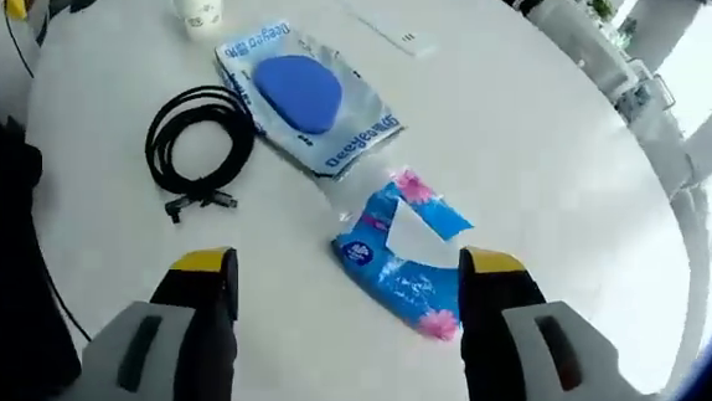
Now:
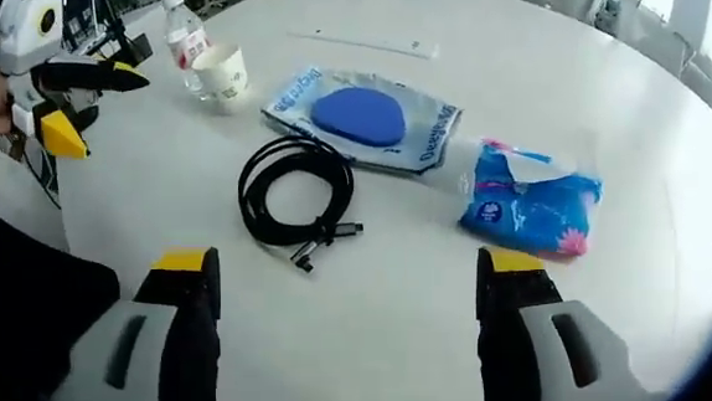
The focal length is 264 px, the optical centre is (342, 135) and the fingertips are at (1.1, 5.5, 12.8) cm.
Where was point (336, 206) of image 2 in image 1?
[223, 173]
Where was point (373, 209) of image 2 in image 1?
[258, 191]
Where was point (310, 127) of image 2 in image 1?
[247, 83]
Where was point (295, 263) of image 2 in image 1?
[167, 210]
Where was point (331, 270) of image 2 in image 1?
[195, 229]
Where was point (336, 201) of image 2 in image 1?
[225, 169]
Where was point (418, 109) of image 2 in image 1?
[359, 108]
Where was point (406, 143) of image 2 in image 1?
[323, 139]
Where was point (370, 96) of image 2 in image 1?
[319, 74]
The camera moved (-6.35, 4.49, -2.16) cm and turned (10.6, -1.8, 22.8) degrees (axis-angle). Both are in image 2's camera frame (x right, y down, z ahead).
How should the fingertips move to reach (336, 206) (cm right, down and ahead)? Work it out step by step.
In image 1: (223, 173)
Lens distortion: too large to triangulate
Depth by eye: about 21.4 cm
Right of the camera = (x - centre x) * depth / focal length = (336 - 342) * 21.4 / 264 = -0.5 cm
Down from the camera = (y - centre y) * depth / focal length = (206 - 135) * 21.4 / 264 = 5.8 cm
From the fingertips = (right, down, depth) - fingertips = (-0.5, 5.8, 21.4) - (1.1, 5.5, 12.8) = (-1.6, 0.3, 8.6) cm
Between the fingers? no
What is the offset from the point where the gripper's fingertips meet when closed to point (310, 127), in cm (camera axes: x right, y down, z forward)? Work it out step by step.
In image 1: (247, 83)
Lens distortion: too large to triangulate
Depth by eye: about 29.6 cm
Right of the camera = (x - centre x) * depth / focal length = (310 - 342) * 29.6 / 264 = -3.6 cm
Down from the camera = (y - centre y) * depth / focal length = (127 - 135) * 29.6 / 264 = -0.9 cm
From the fingertips = (right, down, depth) - fingertips = (-3.6, -0.9, 29.6) - (1.1, 5.5, 12.8) = (-4.7, -6.4, 16.8) cm
Between the fingers? no
